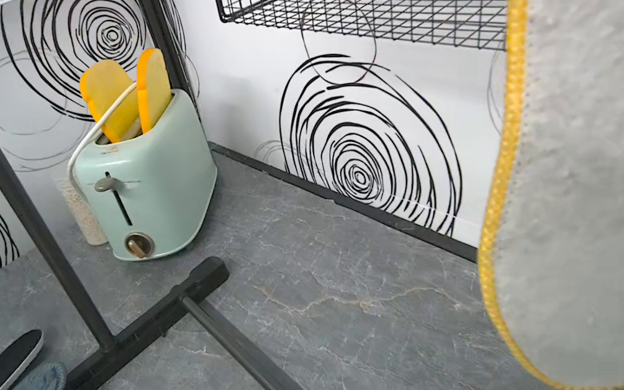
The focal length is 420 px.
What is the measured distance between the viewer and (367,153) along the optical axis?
23.65 inches

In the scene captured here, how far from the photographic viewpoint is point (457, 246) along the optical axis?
525 mm

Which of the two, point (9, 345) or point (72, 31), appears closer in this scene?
point (9, 345)

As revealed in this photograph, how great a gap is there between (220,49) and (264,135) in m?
0.16

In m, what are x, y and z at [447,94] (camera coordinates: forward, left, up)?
(0.479, -0.148, 0.106)

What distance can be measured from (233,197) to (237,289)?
192mm

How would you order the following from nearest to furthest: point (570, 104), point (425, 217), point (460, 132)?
point (570, 104) → point (460, 132) → point (425, 217)

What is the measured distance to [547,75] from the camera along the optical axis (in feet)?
0.39

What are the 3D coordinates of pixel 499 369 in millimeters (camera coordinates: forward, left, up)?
(395, -162, -141)

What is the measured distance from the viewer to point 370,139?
58.6 cm

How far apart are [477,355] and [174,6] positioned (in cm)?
70.8

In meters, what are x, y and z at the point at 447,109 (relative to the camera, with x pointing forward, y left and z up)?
(0.488, -0.151, 0.092)

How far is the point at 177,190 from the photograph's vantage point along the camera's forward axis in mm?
557

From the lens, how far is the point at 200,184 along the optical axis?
2.031 feet

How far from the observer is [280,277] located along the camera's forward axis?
52.3 centimetres

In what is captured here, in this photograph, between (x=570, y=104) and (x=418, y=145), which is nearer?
(x=570, y=104)

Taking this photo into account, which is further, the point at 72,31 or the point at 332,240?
the point at 72,31

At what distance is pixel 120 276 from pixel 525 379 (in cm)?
49.6

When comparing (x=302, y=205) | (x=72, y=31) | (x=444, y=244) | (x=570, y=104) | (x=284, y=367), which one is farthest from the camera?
(x=72, y=31)

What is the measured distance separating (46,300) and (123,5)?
0.50 m

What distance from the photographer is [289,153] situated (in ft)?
2.36

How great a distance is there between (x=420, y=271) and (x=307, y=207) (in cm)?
19.3

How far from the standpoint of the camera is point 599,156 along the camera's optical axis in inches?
5.08
